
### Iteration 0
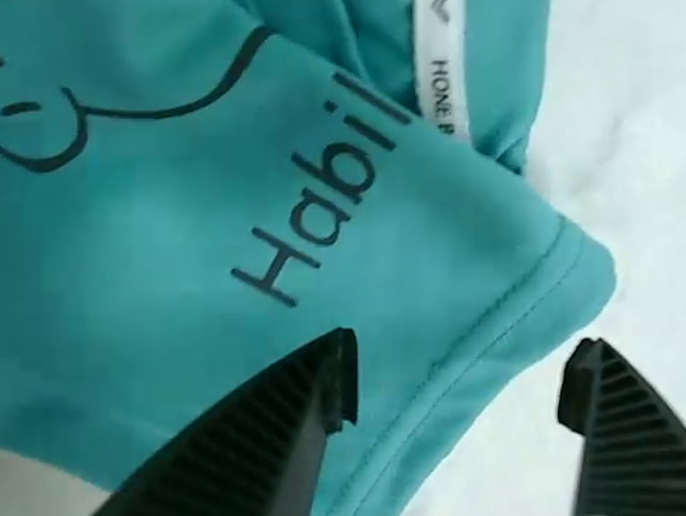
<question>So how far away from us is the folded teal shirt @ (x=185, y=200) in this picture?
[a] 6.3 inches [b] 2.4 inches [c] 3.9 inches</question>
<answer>a</answer>
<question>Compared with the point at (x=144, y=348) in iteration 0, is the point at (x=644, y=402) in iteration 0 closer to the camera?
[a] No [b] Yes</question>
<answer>b</answer>

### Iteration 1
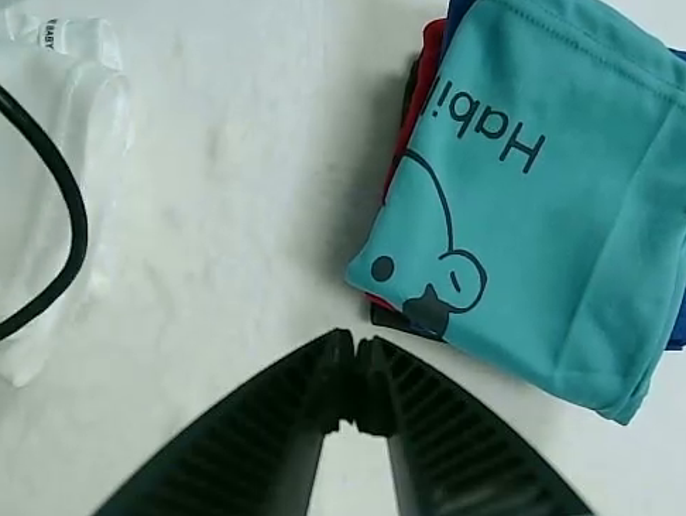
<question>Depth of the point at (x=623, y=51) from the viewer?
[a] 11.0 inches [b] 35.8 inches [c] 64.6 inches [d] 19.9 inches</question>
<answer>a</answer>
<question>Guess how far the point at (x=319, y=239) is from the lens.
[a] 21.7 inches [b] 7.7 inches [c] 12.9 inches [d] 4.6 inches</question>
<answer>c</answer>
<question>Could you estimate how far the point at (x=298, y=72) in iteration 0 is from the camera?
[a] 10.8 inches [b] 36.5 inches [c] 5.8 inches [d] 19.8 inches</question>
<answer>c</answer>
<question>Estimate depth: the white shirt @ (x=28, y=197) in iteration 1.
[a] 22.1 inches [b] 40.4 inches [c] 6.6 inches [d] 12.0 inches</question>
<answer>d</answer>
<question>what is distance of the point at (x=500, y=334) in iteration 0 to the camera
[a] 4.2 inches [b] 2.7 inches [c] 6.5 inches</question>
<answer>c</answer>
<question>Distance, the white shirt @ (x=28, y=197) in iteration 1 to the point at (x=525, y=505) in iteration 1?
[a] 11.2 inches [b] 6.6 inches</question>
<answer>a</answer>
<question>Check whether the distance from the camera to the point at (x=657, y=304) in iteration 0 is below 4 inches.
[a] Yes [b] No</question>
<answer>b</answer>
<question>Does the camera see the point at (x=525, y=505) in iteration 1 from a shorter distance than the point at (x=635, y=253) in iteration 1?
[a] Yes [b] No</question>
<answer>a</answer>
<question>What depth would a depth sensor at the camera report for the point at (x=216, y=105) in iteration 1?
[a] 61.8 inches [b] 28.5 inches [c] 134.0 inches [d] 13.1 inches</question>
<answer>d</answer>
